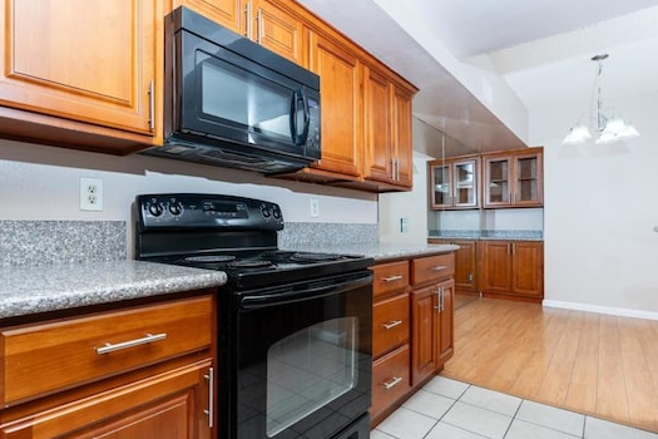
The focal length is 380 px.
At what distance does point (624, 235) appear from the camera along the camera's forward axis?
4.45 metres

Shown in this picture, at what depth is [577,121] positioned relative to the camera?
15.5ft

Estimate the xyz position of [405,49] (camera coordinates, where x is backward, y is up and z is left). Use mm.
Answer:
(-2180, 961, -426)

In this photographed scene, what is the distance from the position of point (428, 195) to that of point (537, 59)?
237 centimetres

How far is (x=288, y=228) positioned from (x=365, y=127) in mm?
740

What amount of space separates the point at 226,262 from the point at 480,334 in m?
3.04

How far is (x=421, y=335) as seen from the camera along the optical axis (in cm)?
222

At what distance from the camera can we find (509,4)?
211 cm

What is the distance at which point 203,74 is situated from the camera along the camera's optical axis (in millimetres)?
1278

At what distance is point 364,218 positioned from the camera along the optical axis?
2.77m

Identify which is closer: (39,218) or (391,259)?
(39,218)

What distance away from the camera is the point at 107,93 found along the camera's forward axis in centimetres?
111

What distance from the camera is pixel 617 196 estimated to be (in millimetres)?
4489

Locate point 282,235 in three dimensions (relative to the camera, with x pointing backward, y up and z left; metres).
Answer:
(-2.05, -0.08, 0.25)

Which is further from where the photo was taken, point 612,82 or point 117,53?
point 612,82

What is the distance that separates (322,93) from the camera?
193 centimetres

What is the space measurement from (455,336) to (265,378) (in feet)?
9.33

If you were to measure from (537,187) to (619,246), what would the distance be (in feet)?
3.50

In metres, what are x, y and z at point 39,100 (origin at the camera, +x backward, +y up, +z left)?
(-0.97, 0.32, 0.78)

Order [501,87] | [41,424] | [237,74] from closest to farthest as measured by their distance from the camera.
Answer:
[41,424] < [237,74] < [501,87]

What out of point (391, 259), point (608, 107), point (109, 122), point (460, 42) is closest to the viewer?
point (109, 122)

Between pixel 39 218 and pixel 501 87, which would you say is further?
pixel 501 87

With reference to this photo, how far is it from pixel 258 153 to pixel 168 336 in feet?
2.73
